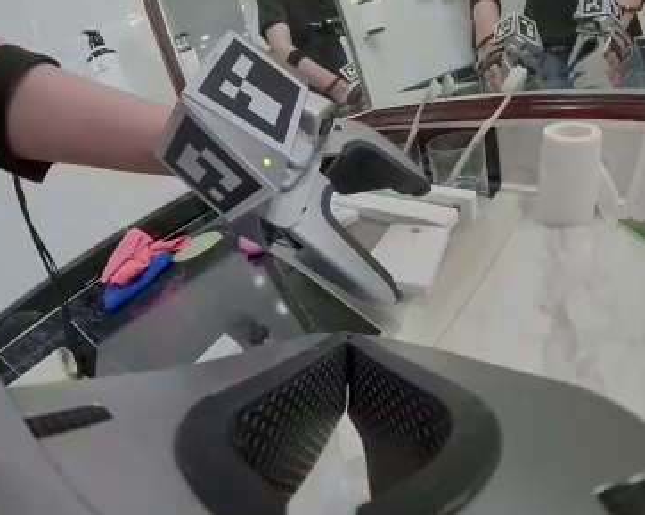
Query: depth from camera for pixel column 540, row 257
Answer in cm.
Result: 22.5 centimetres, roughly.
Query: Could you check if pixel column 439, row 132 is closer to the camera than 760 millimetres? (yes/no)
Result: Yes
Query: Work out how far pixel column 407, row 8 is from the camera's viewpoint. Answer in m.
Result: The depth is 0.747 metres.
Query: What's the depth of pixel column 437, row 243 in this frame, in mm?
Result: Somewhere near 229 millimetres.
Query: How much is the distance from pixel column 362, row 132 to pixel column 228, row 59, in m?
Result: 0.127 metres or so.
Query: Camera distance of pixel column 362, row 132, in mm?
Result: The camera is 208 millimetres from pixel column 362, row 132.
